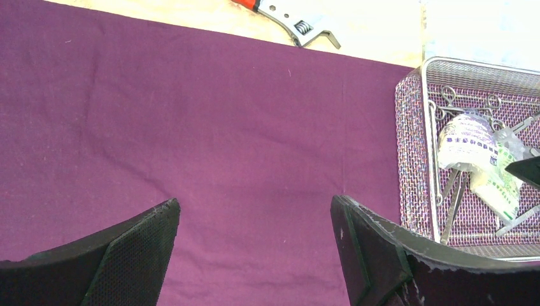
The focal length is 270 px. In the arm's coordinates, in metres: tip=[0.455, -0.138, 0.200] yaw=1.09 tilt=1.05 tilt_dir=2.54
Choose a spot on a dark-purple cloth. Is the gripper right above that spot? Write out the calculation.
Dark-purple cloth: at (156, 111)
Spot straight below the gripper: (233, 204)
Gap right in the image ≈ -0.094 m
Gap up in the image ≈ 0.104 m
Image right, in the arm's axes = (cos(yaw), sin(yaw)) = (cos(1.09), sin(1.09)) = (0.462, 0.887)
Image up, in the arm's axes = (-sin(yaw), cos(yaw)) = (-0.887, 0.462)
Move = gap right × image right + gap up × image up = -0.094 × (0.462, 0.887) + 0.104 × (-0.887, 0.462) = (-0.136, -0.035) m
New position = tip + move = (0.455, -0.138) + (-0.136, -0.035) = (0.319, -0.173) m
Distance to move = √((-0.136)² + (-0.035)²) = 0.140 m
Lined up (within 0.02 m)? 0.140 ≥ 0.02, so no
